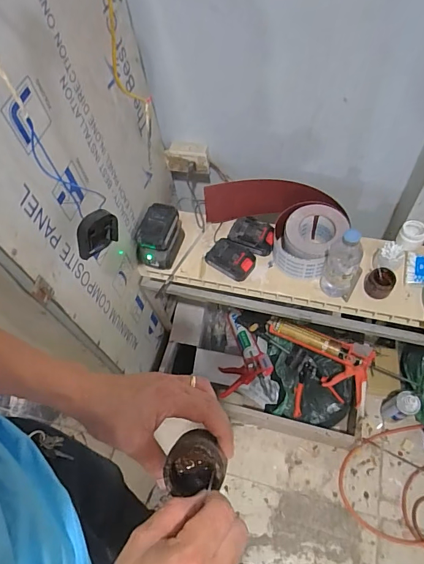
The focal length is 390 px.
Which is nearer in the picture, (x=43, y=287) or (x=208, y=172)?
(x=43, y=287)

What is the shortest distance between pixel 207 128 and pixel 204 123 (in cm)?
1.5

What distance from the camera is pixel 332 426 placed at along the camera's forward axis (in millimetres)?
1178

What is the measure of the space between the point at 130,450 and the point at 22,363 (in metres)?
0.13

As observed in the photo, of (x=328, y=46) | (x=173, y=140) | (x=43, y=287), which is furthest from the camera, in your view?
(x=173, y=140)

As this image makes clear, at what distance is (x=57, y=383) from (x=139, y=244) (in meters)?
0.61

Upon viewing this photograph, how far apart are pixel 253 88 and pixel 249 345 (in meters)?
0.71

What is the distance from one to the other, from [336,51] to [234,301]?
578 millimetres

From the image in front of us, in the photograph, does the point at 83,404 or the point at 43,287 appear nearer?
the point at 83,404

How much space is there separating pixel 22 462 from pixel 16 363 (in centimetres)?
16.9

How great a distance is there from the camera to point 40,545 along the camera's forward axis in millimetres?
399

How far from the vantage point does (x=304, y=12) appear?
0.72 m

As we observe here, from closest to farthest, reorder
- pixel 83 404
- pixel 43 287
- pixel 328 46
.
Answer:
pixel 83 404 → pixel 43 287 → pixel 328 46

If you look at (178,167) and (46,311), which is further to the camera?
(178,167)

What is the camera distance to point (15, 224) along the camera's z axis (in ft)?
1.82

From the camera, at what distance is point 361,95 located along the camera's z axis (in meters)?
0.82

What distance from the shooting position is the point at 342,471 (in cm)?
115.8

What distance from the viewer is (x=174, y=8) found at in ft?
2.59

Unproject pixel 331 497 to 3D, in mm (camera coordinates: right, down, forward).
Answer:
(347, 625, 1124)

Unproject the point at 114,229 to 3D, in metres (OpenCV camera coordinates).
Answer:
(-0.171, -0.091, 0.678)

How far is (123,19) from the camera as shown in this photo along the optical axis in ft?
2.45

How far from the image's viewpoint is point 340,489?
113.2 centimetres

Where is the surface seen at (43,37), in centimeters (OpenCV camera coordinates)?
(-23.6, -34.3, 54.3)
